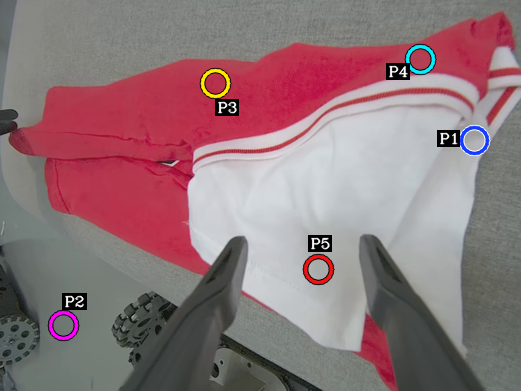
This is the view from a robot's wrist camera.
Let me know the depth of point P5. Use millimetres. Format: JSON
{"estimate_mm": 132}
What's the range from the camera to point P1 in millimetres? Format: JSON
{"estimate_mm": 110}
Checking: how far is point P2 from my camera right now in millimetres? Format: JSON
{"estimate_mm": 1293}
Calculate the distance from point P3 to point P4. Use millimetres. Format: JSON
{"estimate_mm": 122}
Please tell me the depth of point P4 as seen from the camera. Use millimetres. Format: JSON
{"estimate_mm": 102}
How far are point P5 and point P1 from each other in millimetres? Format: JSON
{"estimate_mm": 90}
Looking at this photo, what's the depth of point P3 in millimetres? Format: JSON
{"estimate_mm": 182}
